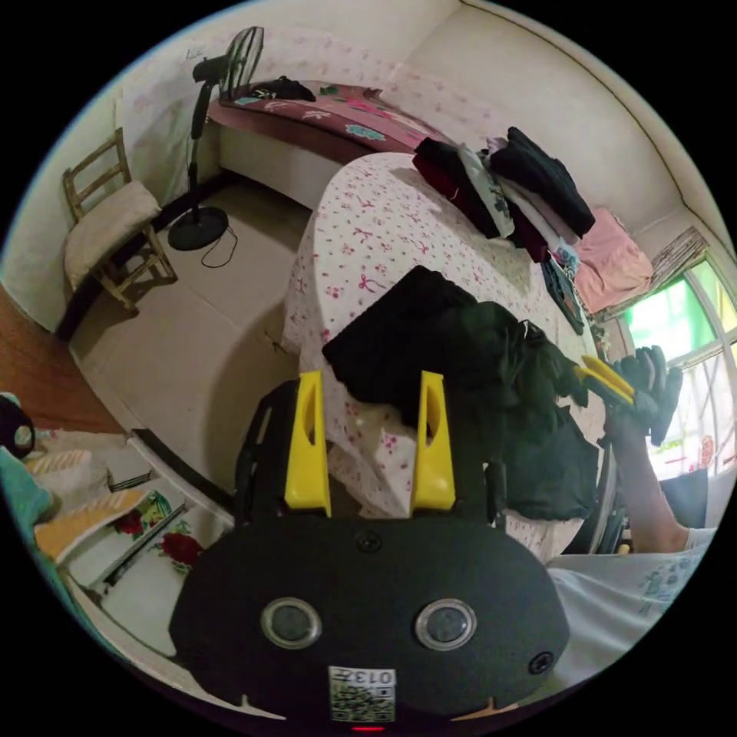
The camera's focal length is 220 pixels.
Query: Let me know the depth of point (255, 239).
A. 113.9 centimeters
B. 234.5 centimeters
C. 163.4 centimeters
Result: A
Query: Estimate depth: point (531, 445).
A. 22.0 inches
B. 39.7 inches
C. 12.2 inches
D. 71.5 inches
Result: C
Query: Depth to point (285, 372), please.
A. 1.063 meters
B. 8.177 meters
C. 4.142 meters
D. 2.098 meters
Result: A
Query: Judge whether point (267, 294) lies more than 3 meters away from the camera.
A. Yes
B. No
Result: B
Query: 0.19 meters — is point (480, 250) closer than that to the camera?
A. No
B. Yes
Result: A
